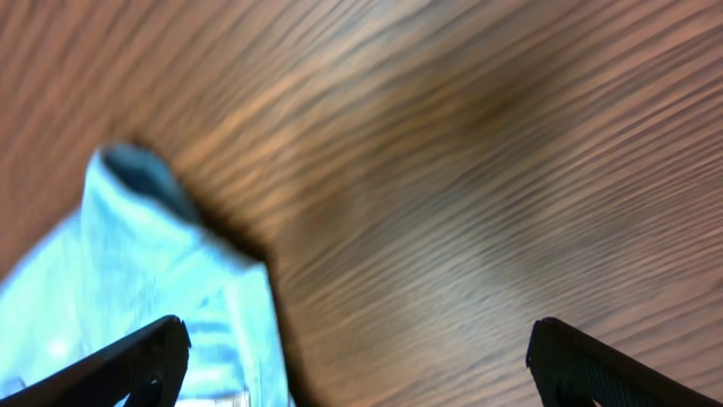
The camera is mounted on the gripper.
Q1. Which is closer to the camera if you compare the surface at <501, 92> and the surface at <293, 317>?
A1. surface at <501, 92>

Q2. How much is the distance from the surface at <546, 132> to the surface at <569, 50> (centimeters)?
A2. 3.0

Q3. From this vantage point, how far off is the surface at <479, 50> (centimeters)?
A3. 13.4

